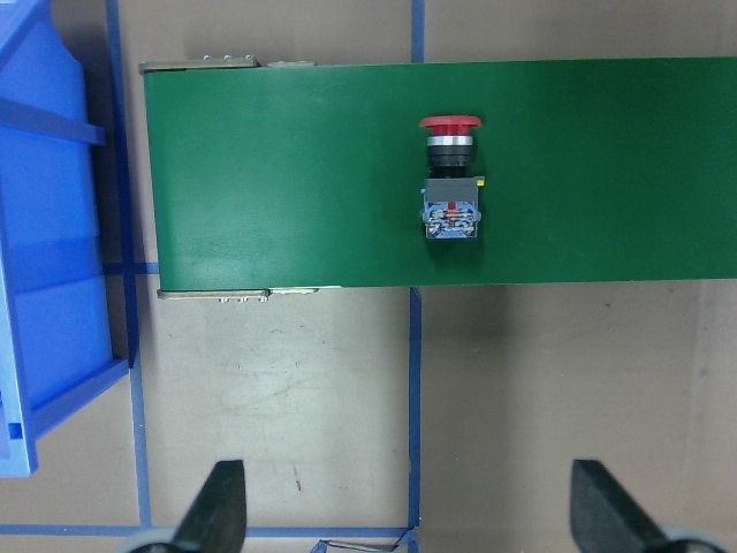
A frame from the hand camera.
<question>Depth estimate for pixel 335,439, please.
(a) 123.3cm
(b) 46.7cm
(c) 75.9cm
(d) 28.7cm</question>
<answer>(b) 46.7cm</answer>
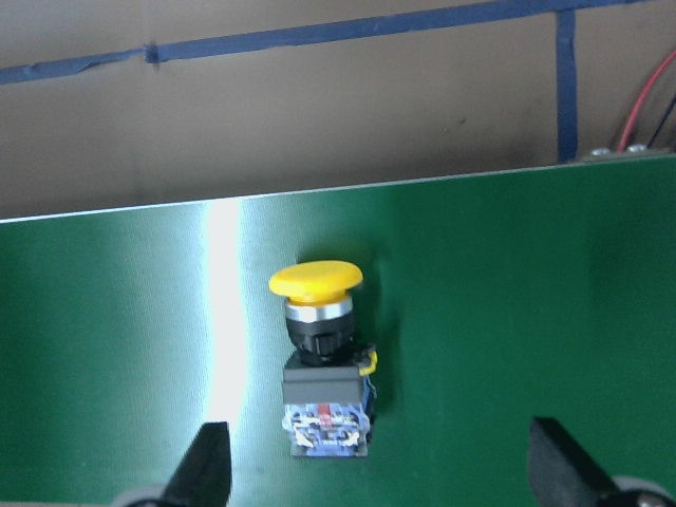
<question>Depth estimate for pixel 306,132, please.
(a) 28.8cm
(b) 43.1cm</question>
<answer>(a) 28.8cm</answer>
